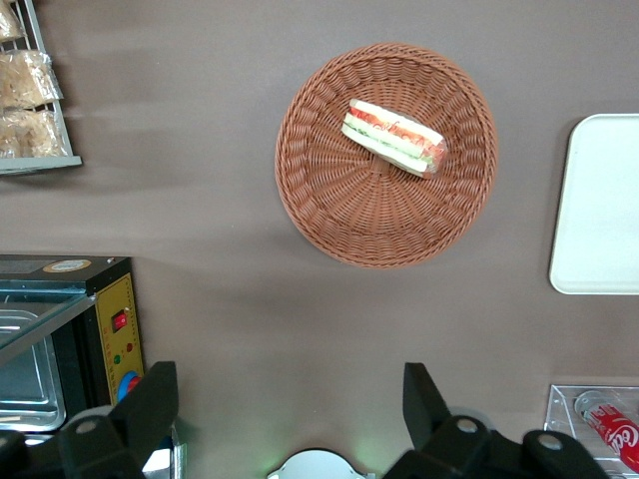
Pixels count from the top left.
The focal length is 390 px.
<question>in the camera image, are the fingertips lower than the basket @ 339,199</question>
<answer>Yep.</answer>
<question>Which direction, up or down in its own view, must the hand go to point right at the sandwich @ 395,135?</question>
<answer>Camera frame says up.</answer>
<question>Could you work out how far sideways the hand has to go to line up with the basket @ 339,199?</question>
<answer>I'd say 4 cm to the right.</answer>
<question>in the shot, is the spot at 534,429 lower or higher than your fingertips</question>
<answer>The spot at 534,429 is lower in the shot.</answer>
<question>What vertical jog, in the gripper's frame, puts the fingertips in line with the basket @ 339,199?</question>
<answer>The gripper should go 5 cm up.</answer>
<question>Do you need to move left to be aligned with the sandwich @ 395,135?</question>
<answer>Nope.</answer>
